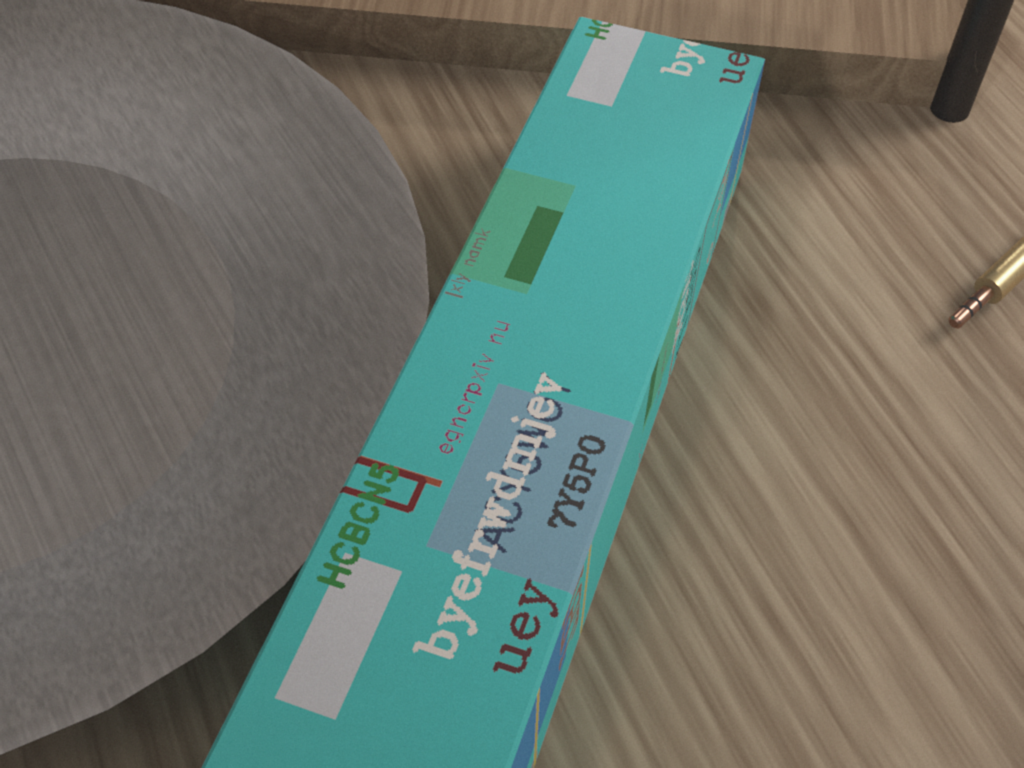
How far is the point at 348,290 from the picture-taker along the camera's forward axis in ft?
0.912

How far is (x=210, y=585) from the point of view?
23.3cm

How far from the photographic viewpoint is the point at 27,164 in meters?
0.315

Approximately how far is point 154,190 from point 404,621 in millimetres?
152

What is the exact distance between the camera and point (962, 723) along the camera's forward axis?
0.773 ft

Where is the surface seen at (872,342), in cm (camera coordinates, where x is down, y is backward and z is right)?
(-1.0, -28.8, 8.3)

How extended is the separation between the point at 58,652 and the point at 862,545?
158 millimetres

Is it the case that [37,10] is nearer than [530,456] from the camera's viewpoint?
No

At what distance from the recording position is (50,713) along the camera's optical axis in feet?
0.708

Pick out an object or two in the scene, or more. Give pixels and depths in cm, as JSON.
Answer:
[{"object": "plug", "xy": [993, 284], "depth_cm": 29.0}]

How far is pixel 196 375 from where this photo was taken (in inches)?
10.91

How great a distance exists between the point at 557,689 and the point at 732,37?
0.596ft

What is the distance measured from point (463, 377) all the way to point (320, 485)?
0.119 feet

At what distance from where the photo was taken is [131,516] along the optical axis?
0.836ft

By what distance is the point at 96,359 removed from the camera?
28.0 centimetres

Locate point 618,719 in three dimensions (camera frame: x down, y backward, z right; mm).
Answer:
(63, -236, 20)

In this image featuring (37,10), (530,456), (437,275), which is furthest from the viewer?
(37,10)

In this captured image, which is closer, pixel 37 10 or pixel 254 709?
pixel 254 709
